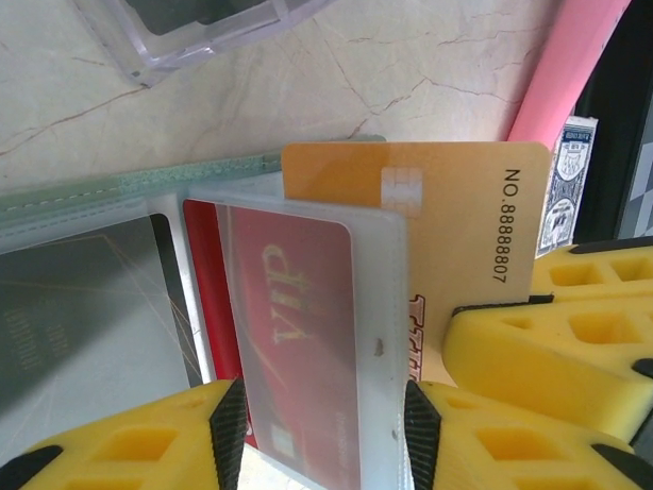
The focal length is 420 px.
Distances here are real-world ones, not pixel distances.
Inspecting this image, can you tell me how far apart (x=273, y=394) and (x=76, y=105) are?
8.9 centimetres

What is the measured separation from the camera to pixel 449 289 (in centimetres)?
9.3

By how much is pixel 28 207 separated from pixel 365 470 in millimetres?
103

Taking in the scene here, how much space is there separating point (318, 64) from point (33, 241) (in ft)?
0.325

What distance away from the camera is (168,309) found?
0.382ft

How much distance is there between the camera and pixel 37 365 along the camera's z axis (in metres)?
0.098

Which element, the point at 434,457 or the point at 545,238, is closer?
the point at 434,457

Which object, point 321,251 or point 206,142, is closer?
point 321,251

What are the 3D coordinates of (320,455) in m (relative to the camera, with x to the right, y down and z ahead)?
(-0.002, 0.057, 0.113)

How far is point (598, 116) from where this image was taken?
0.922 feet

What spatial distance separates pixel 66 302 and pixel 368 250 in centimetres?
7.5

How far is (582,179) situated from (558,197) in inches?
1.38

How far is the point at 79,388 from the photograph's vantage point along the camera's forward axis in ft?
0.338

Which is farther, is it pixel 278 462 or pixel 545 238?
pixel 545 238

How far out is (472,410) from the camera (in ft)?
0.241

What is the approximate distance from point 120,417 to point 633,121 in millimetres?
329

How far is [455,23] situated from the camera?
18.3cm

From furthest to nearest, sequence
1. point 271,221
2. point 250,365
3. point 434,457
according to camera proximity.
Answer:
point 250,365
point 271,221
point 434,457

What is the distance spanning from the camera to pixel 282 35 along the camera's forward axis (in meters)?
0.128

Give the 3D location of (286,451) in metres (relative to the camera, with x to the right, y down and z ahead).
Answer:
(-0.012, 0.061, 0.122)

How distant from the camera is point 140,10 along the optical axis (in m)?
0.100

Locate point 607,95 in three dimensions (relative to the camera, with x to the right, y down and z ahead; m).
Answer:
(0.186, -0.099, 0.275)

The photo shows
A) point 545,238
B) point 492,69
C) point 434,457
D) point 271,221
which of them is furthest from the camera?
point 545,238
